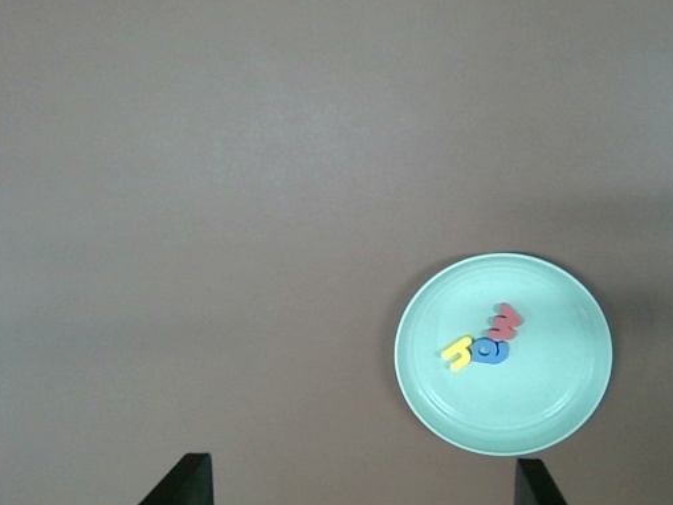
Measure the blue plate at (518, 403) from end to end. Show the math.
Physical span ~ 19.8 cm
Edge pixels: (395, 354), (611, 354)
Span in the image = 611 - 395 = 216 px
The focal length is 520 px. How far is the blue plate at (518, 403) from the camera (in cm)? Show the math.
Distance = focal length * physical span / span in the image = 520 * 19.8 / 216 = 47.7 cm
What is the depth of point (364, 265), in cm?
49.9
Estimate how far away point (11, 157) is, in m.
0.517
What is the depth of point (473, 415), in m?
0.513
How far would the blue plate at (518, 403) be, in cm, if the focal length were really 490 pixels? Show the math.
Distance = focal length * physical span / span in the image = 490 * 19.8 / 216 = 44.9 cm
